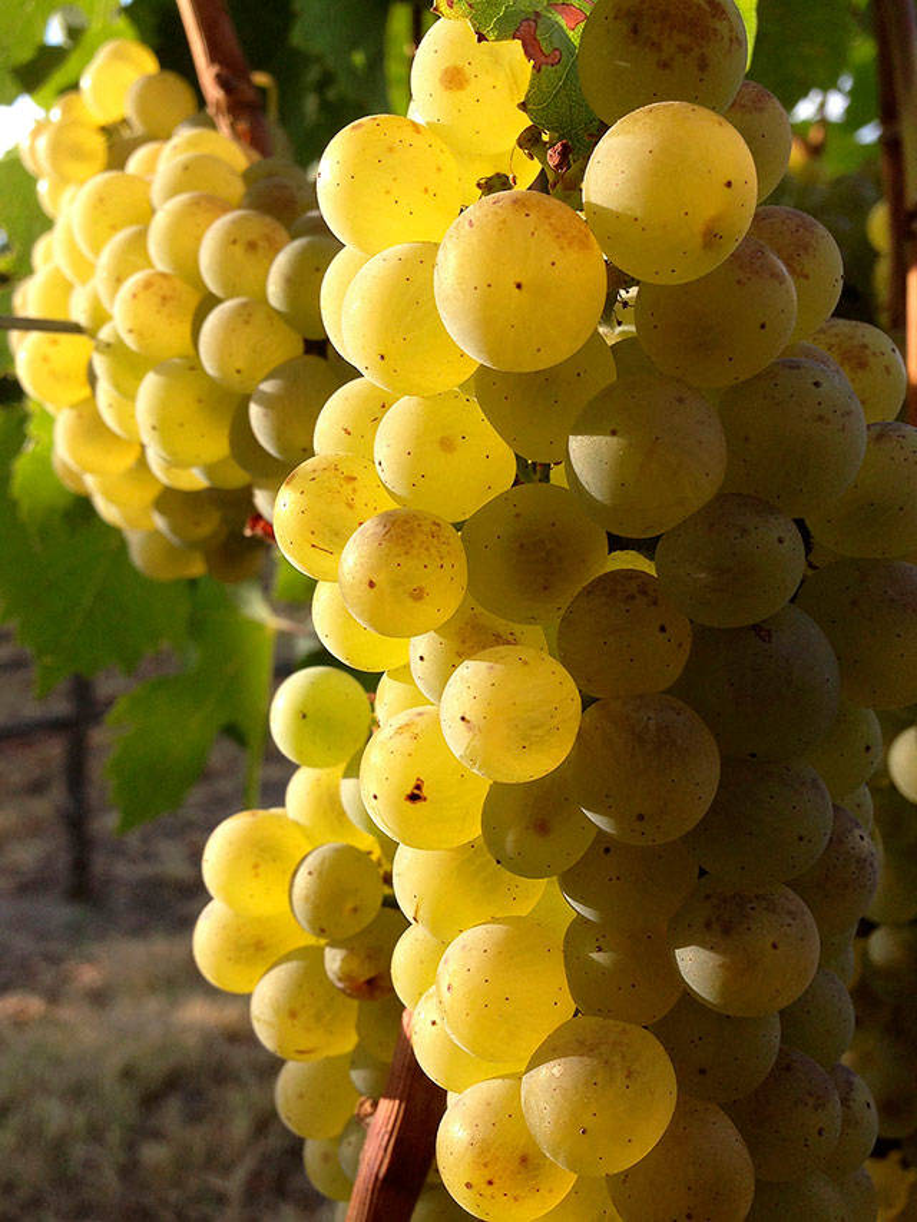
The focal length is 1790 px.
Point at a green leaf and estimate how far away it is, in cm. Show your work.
Location: (192, 711)
Edge pixels: (121, 828), (252, 619)
Apparent span = sqrt((252 - 121)^2 + (828 - 619)^2) = 247 px
True span: about 5.0 cm
Depth = focal length * true span / apparent span = 1790 * 5.0 / 247 = 36.2 cm
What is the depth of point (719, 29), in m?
0.17
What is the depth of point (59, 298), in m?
0.28
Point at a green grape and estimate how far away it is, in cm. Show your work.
Location: (520, 282)
Edge pixels: (509, 191), (529, 371)
Apparent span = sqrt((529 - 509)^2 + (371 - 191)^2) = 181 px
True span: about 1.7 cm
Depth = focal length * true span / apparent span = 1790 * 1.7 / 181 = 16.8 cm
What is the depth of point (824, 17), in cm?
30.9
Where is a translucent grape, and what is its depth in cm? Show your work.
Location: (669, 192)
Edge pixels: (642, 280), (695, 106)
Apparent span = sqrt((695 - 642)^2 + (280 - 106)^2) = 182 px
True span: about 1.6 cm
Depth = focal length * true span / apparent span = 1790 * 1.6 / 182 = 15.7 cm
